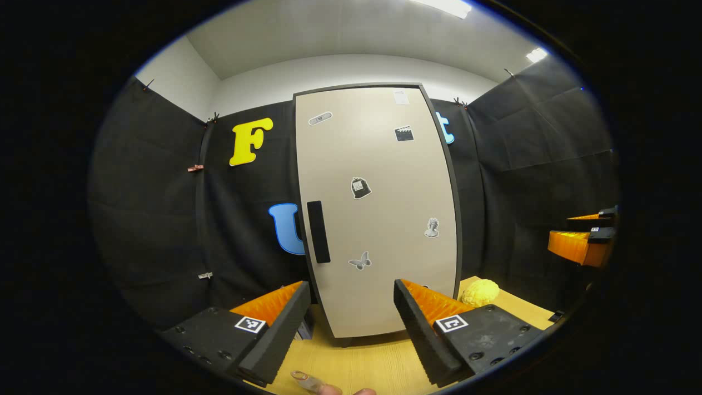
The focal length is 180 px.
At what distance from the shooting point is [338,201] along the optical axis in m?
0.395

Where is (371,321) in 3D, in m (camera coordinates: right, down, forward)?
(0.055, 0.386, 0.373)

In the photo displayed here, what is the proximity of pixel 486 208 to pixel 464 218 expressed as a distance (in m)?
0.165

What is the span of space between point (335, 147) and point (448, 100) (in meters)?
1.038

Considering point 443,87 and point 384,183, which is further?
point 443,87

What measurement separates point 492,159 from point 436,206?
0.741 m

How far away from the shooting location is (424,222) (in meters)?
0.375

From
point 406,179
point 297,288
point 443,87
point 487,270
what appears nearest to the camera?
point 297,288

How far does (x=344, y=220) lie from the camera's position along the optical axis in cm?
39.1

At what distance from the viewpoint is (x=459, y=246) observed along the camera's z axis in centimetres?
35.9

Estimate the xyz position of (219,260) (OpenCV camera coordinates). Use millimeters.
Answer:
(-764, 415, 759)

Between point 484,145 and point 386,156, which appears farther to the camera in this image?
point 484,145

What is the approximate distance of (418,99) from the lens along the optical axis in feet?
1.284

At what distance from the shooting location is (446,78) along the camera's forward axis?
3.024ft

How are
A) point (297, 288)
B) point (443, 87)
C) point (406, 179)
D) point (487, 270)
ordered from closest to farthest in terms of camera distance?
point (297, 288) < point (406, 179) < point (487, 270) < point (443, 87)

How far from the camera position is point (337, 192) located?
1.300 feet

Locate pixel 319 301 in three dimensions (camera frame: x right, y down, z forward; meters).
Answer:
(-0.082, 0.306, 0.385)

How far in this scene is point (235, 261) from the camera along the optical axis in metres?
0.785

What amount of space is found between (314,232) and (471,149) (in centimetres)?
92.9

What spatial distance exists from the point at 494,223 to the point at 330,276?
34.97 inches

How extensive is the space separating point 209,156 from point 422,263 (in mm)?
1235

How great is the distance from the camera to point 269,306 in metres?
0.092
